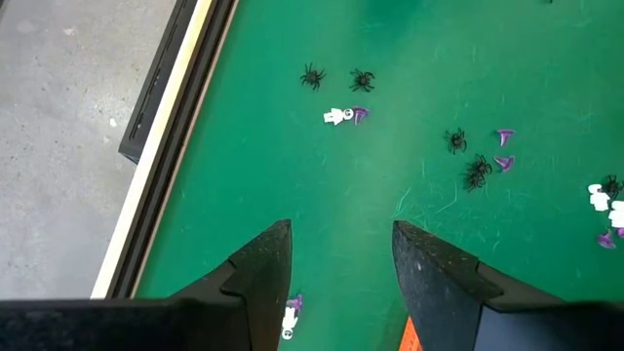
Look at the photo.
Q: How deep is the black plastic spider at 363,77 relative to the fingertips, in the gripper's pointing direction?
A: About 32.2 centimeters.
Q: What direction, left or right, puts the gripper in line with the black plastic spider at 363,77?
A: Right.
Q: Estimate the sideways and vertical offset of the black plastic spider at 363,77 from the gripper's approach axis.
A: Right: 5.0 centimeters / up: 3.9 centimeters.
